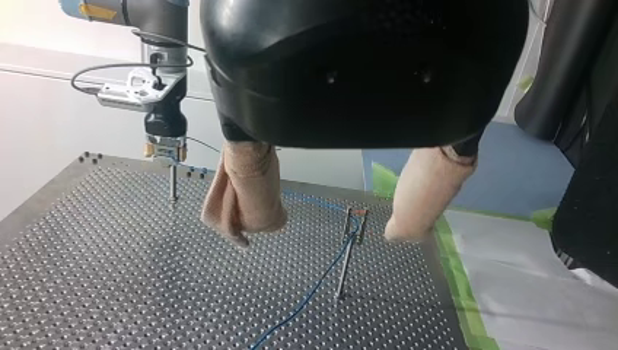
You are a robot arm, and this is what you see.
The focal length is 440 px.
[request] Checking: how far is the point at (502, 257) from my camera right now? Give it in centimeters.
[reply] approx. 94.1 cm
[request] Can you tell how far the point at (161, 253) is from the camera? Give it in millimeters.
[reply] approx. 761 mm
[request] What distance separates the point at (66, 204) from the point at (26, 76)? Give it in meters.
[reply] approx. 0.754 m
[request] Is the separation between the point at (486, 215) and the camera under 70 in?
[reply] yes
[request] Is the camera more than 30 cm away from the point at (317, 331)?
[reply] yes
